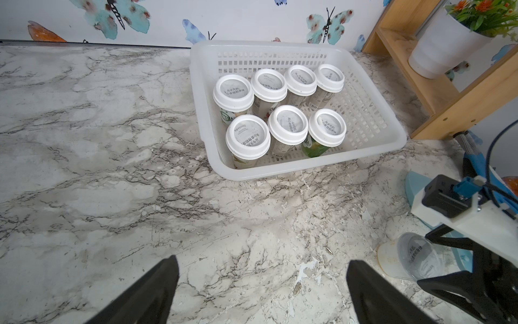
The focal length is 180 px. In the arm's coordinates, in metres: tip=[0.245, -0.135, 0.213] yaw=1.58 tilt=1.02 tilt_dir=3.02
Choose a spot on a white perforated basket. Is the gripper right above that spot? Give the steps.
White perforated basket: pixel (376, 135)
Going straight down, the gripper lands at: (233, 277)
Offset right in the picture ~ 0.245 m
Offset up in the picture ~ 0.213 m
Picture right, in the arm's axes = (cos(yaw), sin(yaw)) = (cos(1.58), sin(1.58)) = (-0.009, 1.000)
Picture up, in the arm's axes = (-sin(yaw), cos(yaw)) = (-1.000, -0.009)
Move = offset right * picture right + offset up * picture up = 0.245 * (-0.009, 1.000) + 0.213 * (-1.000, -0.009) = (-0.215, 0.243) m
Target = tip + move = (0.245, -0.135) + (-0.215, 0.243) = (0.030, 0.108) m
Length of the move = sqrt((-0.215)**2 + 0.243**2) = 0.324 m
Lined up (within 0.02 m)? 0.324 >= 0.02, so no
